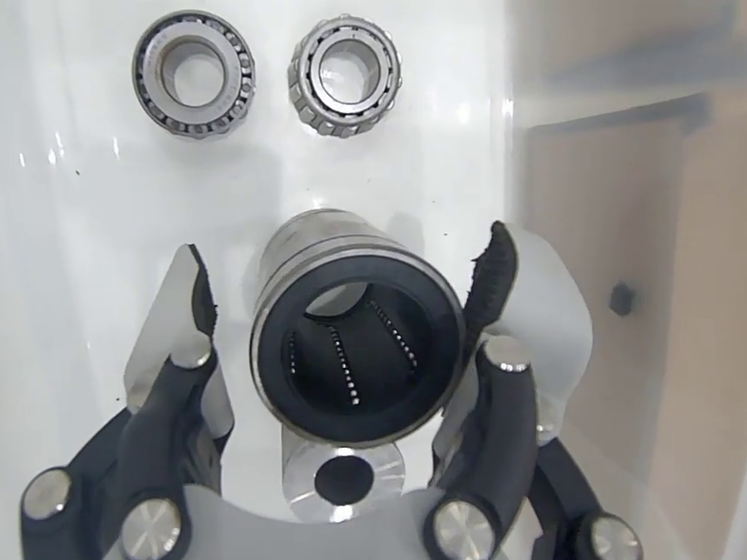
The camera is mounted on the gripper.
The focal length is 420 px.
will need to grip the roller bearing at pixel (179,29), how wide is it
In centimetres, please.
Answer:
3.8
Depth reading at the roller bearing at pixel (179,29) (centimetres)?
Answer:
12.6
